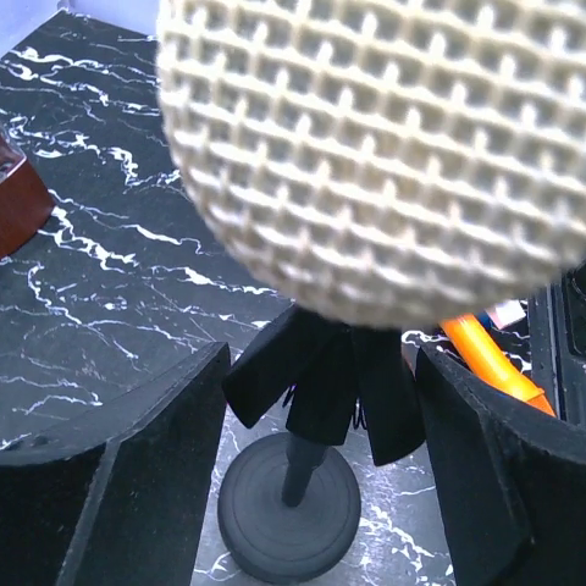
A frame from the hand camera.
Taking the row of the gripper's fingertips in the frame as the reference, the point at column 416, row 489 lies below it.
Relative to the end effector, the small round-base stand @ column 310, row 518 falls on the left.
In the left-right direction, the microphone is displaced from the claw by 13 mm to the right.
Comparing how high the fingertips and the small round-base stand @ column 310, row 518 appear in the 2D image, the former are higher.
